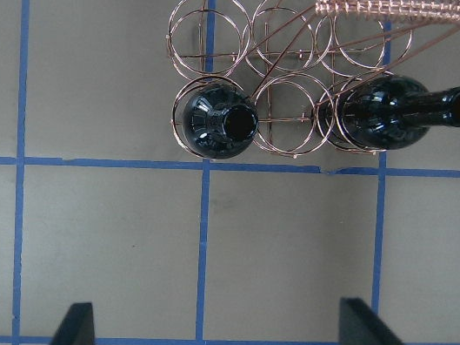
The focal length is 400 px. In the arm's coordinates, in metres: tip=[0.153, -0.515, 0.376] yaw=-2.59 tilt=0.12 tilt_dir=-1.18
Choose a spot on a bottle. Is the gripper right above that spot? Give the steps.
Bottle: pixel (221, 121)
Where the gripper would land: (188, 211)
Offset right in the picture: about 0.017 m
Offset up in the picture: about 0.089 m
Picture right, in the arm's axes = (cos(yaw), sin(yaw)) = (cos(-2.59), sin(-2.59)) = (-0.852, -0.524)
Picture up, in the arm's axes = (-sin(yaw), cos(yaw)) = (0.524, -0.852)
Move = offset right * picture right + offset up * picture up = 0.017 * (-0.852, -0.524) + 0.089 * (0.524, -0.852) = (0.032, -0.085) m
Goal = tip + move = (0.153, -0.515) + (0.032, -0.085) = (0.185, -0.600) m
Length of the move = sqrt(0.032^2 + (-0.085)^2) = 0.091 m
Lined up (within 0.02 m)? 0.091 >= 0.02, so no
